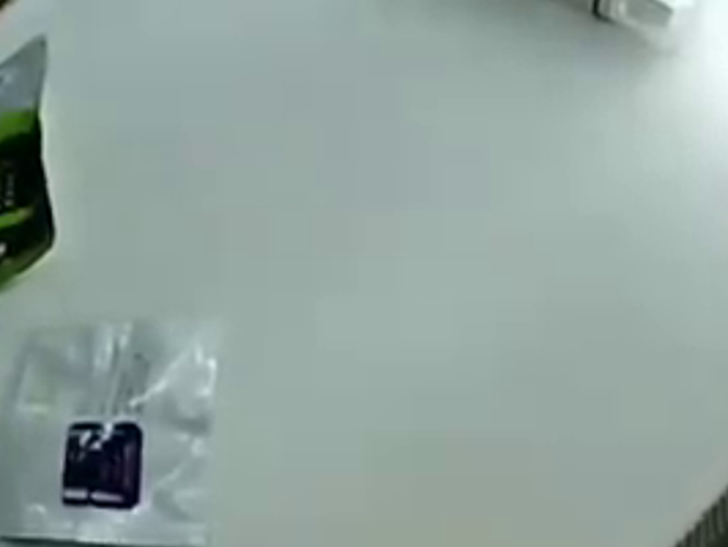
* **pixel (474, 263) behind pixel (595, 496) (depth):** 4cm.
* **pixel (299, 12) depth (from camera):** 25cm.
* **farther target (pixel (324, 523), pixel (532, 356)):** Pixel (532, 356).
